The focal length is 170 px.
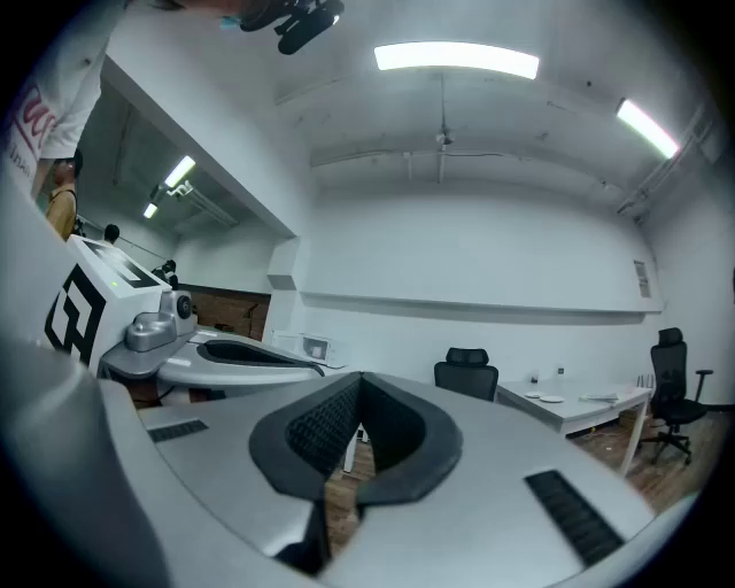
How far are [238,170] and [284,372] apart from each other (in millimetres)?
1773

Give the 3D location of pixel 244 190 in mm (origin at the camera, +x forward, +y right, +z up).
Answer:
(1234, -1108, 871)

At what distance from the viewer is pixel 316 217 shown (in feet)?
7.38

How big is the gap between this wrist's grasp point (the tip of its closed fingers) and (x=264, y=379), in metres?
0.08

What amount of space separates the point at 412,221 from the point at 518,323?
1587 millimetres

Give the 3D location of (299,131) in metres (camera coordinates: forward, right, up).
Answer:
(1.651, -0.861, 1.964)

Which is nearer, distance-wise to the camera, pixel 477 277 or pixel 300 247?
pixel 477 277

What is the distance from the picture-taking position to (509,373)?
4.272 feet

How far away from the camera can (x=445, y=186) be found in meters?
1.91

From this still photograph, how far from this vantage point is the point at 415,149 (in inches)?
63.57

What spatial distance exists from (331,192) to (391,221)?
3.602ft

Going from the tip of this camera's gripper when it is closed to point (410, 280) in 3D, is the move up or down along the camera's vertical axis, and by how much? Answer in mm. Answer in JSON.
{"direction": "up", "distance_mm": 115}

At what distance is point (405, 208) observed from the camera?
6.383 feet

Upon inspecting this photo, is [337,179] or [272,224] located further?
[337,179]

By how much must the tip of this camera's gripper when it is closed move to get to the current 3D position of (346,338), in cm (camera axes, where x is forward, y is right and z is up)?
(172.1, -22.4, -50.6)

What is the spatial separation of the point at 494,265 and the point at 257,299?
3026 millimetres

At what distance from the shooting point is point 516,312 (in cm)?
144.4

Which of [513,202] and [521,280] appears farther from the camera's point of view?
[513,202]

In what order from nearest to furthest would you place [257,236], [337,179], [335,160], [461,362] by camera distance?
[461,362]
[335,160]
[337,179]
[257,236]

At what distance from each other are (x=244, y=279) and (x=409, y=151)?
2.86m

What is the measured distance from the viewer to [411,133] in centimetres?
159.5

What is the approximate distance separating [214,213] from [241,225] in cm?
62.4

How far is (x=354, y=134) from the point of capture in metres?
1.70

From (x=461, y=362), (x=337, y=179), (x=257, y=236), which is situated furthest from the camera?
(x=257, y=236)

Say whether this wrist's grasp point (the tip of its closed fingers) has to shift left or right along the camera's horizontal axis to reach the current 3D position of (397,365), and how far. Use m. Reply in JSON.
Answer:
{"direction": "right", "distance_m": 0.309}

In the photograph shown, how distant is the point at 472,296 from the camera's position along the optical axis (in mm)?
1472

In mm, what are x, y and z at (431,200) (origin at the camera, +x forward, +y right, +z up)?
(1895, 772, 1050)
